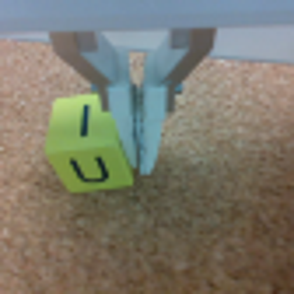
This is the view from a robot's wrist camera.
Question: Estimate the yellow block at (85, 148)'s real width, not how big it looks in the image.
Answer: Around 32mm

